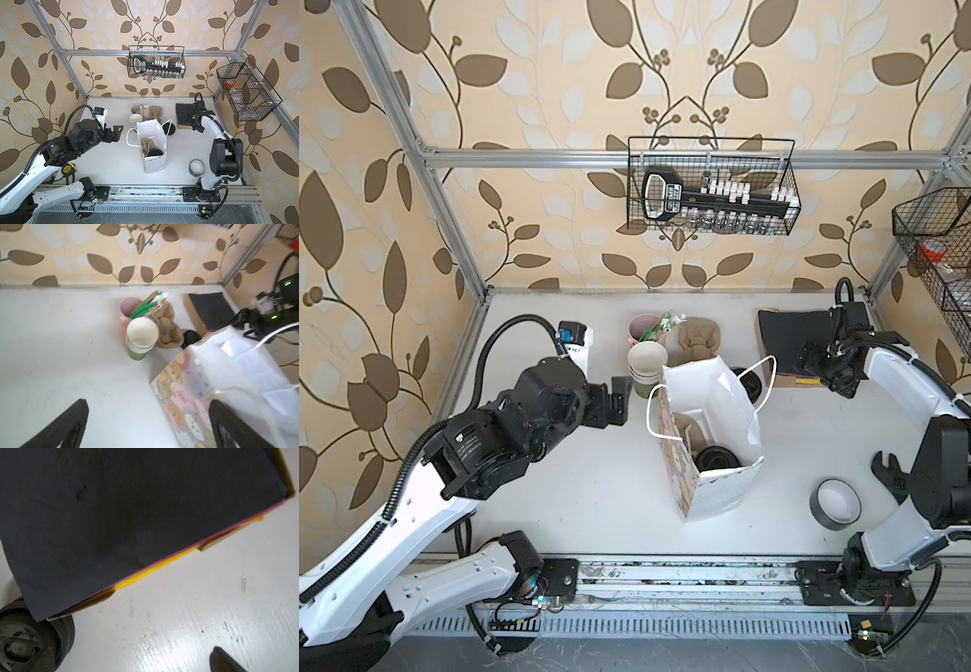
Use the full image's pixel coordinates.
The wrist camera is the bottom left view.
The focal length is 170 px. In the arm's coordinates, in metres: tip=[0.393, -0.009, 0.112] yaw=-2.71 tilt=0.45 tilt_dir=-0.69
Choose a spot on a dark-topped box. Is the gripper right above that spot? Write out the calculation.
Dark-topped box: pixel (119, 500)
Spot straight below the gripper: (148, 601)
Offset right in the image: about -0.015 m
Offset up in the image: about 0.087 m
Image right, in the arm's axes = (cos(yaw), sin(yaw)) = (cos(-2.71), sin(-2.71)) = (-0.908, -0.418)
Image up, in the arm's axes = (-sin(yaw), cos(yaw)) = (0.418, -0.908)
Move = offset right * image right + offset up * image up = -0.015 * (-0.908, -0.418) + 0.087 * (0.418, -0.908) = (0.050, -0.073) m
Target = tip + move = (0.393, -0.009) + (0.050, -0.073) = (0.443, -0.082) m
Length of the move = sqrt(0.050^2 + (-0.073)^2) = 0.088 m
Lined up (within 0.02 m)? 0.088 >= 0.02, so no
